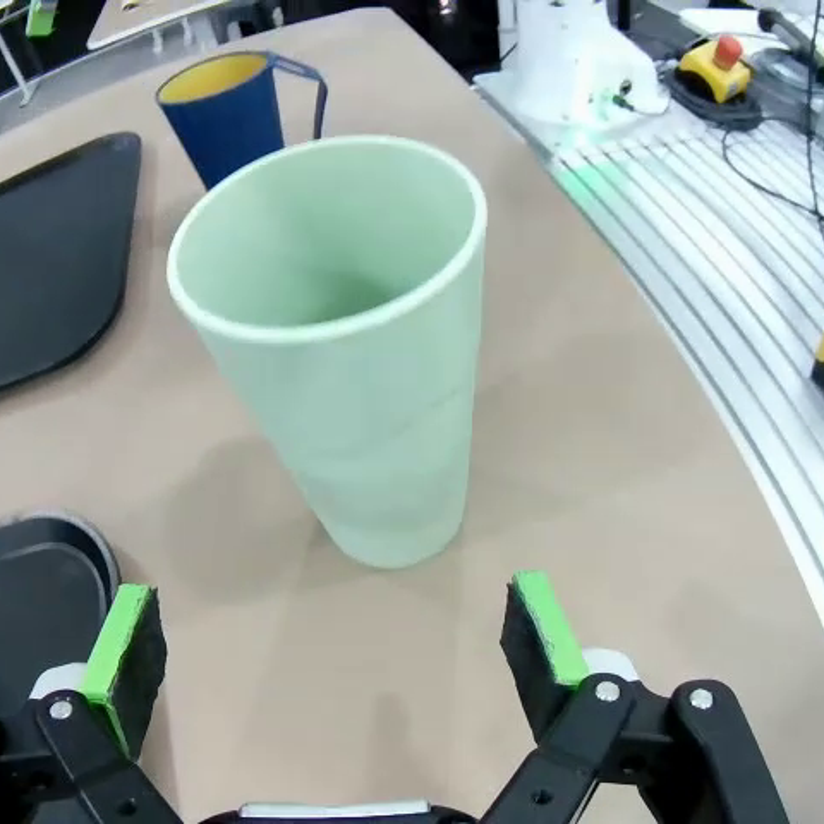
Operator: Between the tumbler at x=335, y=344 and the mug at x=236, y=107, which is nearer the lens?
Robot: The tumbler is the nearer one.
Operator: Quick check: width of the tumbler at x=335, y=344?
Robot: Somewhere near 7.5 centimetres.
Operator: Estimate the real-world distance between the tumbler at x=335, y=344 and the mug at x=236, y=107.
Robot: My estimate is 27.9 centimetres.
